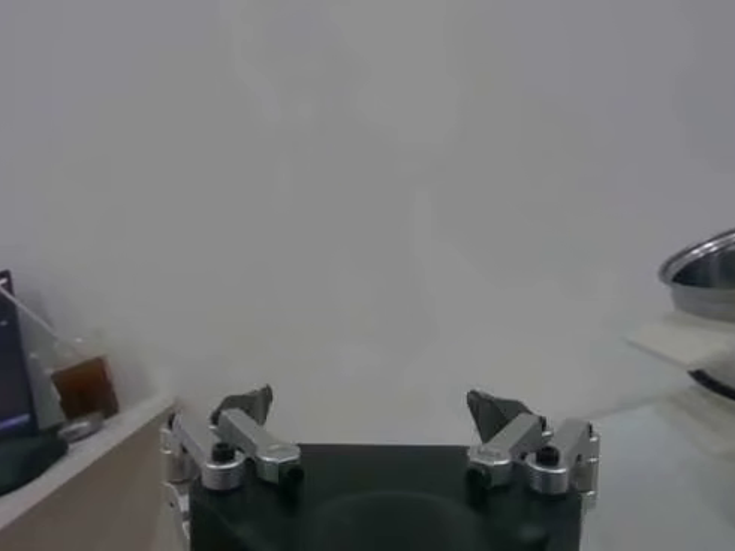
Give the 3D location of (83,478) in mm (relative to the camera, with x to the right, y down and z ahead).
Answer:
(-475, 338, 798)

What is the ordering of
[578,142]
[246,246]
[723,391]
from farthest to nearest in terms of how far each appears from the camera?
[246,246] > [578,142] > [723,391]

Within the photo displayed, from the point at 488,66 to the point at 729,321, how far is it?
1.483 feet

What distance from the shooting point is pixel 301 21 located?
2.178 ft

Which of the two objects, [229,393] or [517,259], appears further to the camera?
[229,393]

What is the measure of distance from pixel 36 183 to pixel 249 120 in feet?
1.181

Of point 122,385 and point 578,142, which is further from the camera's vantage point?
point 122,385

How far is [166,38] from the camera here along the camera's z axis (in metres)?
0.690

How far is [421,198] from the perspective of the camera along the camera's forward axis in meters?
0.675

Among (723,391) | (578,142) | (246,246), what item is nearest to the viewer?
(723,391)

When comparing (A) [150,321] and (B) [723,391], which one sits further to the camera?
(A) [150,321]

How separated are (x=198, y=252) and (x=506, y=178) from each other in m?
0.452

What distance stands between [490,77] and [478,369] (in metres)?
0.392

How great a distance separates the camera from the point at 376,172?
0.678 m

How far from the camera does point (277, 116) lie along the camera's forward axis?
2.249 feet

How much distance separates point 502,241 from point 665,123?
0.244 metres

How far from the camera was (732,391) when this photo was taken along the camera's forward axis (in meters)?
0.326

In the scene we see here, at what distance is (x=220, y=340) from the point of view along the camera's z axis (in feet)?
2.432

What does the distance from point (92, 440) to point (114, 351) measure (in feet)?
0.639

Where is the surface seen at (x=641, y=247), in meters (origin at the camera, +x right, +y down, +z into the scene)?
(0.356, -0.036, 0.648)

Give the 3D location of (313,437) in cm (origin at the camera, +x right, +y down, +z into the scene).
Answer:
(-8.2, 24.5, 74.0)

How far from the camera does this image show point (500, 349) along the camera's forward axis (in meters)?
0.689

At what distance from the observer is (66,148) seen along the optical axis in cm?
73.2
